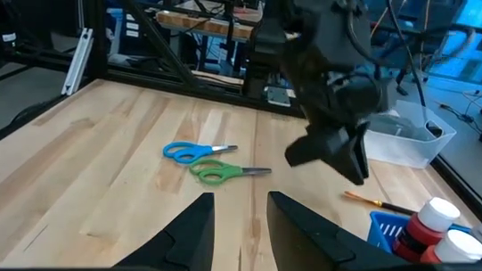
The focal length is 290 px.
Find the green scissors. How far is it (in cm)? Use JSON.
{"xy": [214, 174], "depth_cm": 42.7}
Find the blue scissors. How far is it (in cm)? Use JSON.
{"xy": [191, 151], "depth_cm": 46.2}
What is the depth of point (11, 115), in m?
2.023
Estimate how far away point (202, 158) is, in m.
0.459
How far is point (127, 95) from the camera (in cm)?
61.2
